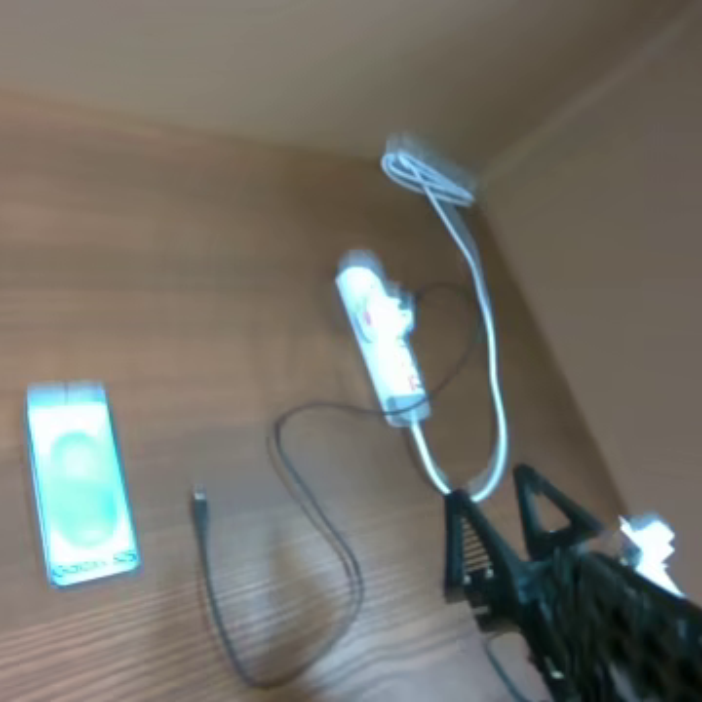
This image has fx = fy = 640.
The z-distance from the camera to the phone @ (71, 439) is 51 centimeters.
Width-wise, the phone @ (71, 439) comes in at 7 centimeters.
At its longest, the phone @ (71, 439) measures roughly 16 centimeters.
